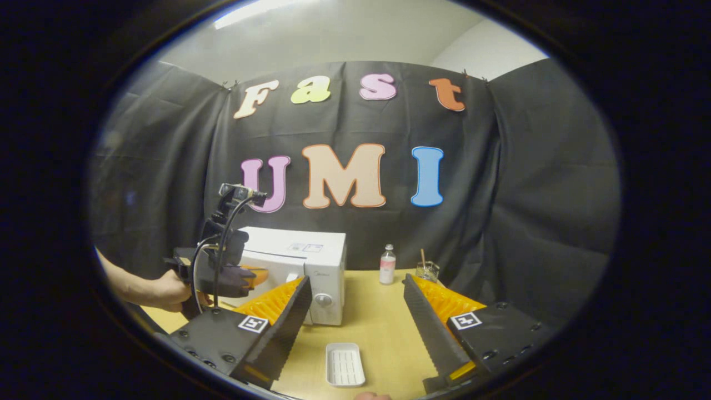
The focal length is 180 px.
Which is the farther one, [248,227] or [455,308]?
[248,227]

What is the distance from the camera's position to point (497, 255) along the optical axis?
662 mm

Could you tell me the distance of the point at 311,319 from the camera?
379 millimetres

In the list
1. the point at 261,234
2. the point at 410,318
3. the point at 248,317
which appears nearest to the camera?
the point at 248,317

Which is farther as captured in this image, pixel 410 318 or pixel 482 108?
pixel 482 108

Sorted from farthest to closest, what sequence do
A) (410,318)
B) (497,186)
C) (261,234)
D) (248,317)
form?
(497,186)
(261,234)
(410,318)
(248,317)

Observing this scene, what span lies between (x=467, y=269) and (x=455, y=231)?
0.946 feet

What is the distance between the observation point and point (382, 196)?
78.9 centimetres

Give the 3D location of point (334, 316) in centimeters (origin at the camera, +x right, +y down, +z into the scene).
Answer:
(-5.6, 33.0, 37.4)

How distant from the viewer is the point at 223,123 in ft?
2.60

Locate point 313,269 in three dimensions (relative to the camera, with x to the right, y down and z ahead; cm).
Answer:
(-9.5, 16.5, 36.2)

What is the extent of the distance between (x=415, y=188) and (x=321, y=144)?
495 millimetres

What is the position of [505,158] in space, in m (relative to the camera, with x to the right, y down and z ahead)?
(0.757, -0.261, 0.637)

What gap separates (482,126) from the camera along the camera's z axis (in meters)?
0.68

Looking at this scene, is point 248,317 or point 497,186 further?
point 497,186

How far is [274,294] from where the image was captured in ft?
0.34

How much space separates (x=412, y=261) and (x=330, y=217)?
1.538 feet

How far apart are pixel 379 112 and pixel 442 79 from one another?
518mm

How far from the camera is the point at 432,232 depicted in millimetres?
790

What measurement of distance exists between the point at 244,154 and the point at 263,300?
0.96 meters

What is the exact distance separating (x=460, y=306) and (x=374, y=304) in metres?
0.55

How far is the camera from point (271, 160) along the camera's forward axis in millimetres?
776

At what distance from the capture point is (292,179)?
2.603ft
